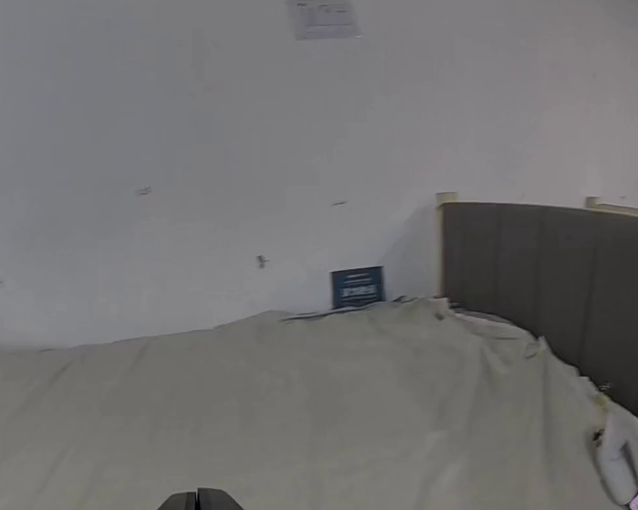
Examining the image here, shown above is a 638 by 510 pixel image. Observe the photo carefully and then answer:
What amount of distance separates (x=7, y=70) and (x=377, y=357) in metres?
1.517

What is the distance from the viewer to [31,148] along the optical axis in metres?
0.990

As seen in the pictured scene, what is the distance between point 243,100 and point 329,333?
756mm

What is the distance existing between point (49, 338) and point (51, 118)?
802mm

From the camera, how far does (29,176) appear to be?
99.9 cm

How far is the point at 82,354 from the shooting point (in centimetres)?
89.1

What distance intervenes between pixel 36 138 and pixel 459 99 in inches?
57.88

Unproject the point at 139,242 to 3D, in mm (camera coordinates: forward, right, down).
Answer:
(1101, -568, -56)

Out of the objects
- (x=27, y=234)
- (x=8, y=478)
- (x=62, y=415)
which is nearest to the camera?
(x=8, y=478)

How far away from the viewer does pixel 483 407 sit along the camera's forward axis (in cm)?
53.8

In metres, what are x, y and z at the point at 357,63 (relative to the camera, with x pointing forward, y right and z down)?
(1.176, 0.165, -0.637)

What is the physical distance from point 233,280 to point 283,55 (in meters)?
0.758

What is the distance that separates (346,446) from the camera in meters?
0.479

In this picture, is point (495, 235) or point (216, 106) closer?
point (495, 235)

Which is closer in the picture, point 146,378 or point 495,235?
point 146,378

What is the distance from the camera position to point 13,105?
0.955m

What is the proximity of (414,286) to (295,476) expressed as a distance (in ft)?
3.148

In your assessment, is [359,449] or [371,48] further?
[371,48]

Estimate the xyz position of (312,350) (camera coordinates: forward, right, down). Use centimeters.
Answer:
(83.2, -1.0, 21.5)

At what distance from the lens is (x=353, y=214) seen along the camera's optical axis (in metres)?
1.226

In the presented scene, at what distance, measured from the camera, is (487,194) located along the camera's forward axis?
131.3 centimetres

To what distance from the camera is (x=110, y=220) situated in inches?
42.38

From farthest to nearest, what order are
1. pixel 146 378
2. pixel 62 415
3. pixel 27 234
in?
pixel 27 234, pixel 146 378, pixel 62 415
